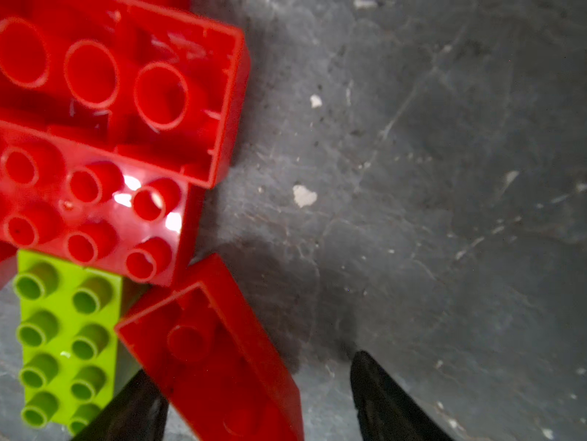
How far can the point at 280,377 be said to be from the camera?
0.087 meters

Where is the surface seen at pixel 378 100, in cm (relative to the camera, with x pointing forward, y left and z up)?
(7.8, -2.5, 3.4)

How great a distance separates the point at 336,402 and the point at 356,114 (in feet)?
0.353

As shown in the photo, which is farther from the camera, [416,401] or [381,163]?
[416,401]

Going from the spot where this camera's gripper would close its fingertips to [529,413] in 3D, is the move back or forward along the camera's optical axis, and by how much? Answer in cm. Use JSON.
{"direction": "forward", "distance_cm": 2.2}

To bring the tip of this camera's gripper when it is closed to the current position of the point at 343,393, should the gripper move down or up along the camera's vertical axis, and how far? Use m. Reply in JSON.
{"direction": "down", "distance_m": 0.018}

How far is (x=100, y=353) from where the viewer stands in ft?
0.240

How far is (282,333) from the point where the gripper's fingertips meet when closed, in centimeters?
1.3

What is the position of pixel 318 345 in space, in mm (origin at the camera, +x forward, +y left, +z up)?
(100, -9, -47)

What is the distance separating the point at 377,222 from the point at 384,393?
0.156ft

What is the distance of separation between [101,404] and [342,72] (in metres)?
0.130

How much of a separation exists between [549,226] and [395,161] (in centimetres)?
5.6

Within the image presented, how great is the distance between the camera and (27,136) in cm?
5.4

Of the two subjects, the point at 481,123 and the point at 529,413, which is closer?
the point at 481,123

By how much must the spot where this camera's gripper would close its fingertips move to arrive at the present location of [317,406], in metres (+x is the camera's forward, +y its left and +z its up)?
(0.015, -0.023, -0.025)

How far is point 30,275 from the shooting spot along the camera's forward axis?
60mm

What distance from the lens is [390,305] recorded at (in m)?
0.097

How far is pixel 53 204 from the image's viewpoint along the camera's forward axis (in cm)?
6.0

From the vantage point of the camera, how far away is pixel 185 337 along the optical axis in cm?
7.4

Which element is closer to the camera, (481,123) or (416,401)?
(481,123)

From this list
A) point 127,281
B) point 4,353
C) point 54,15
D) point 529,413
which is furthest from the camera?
point 529,413

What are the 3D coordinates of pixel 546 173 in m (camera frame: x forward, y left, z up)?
(0.088, -0.078, 0.014)

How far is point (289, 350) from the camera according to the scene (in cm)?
10.0

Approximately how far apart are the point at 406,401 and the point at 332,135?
7.4 cm

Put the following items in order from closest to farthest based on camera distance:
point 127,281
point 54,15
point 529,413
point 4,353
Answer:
point 54,15 < point 127,281 < point 4,353 < point 529,413

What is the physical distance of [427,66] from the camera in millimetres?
76
